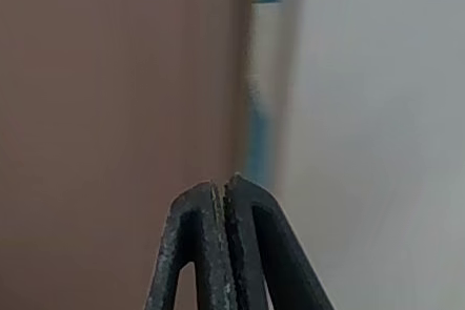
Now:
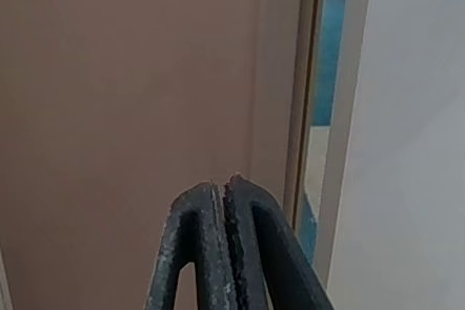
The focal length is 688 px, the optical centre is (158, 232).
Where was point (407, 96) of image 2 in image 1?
[353, 6]
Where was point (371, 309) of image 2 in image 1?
[319, 222]
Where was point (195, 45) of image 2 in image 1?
out of view
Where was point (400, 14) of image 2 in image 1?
out of view
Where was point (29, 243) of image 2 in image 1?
out of view
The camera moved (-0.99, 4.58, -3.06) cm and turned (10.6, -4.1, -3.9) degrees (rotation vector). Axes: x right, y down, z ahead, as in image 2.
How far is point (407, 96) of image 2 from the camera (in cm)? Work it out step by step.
In image 1: (353, 6)
Lens distortion: small
Corrected for the turn = (353, 6) rotated by (-10.6, 4.1, 3.9) degrees = (409, 152)
Shift in y = 152 - 96 = 56 px
Pixels from centre = 152 - 232 = -80 px
Depth = (focal length * move down - pixels from centre * move ahead) / shift = (688 * 4.58 - (-80) * (-3.06)) / 56 = (3151.04 - 244.8) / 56 = 2906.24 / 56 = 51.9 cm
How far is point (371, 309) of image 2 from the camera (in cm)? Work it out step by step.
In image 1: (319, 222)
Lens distortion: small
Corrected for the turn = (319, 222) rotated by (-10.6, 4.1, 3.9) degrees = (371, 365)
Shift in y = 365 - 309 = 56 px
Pixels from centre = 365 - 232 = 133 px
Depth = (focal length * move down - pixels from centre * move ahead) / shift = (688 * 4.58 - 133 * (-3.06)) / 56 = (3151.04 - (-406.98)) / 56 = 3558.02 / 56 = 63.5 cm
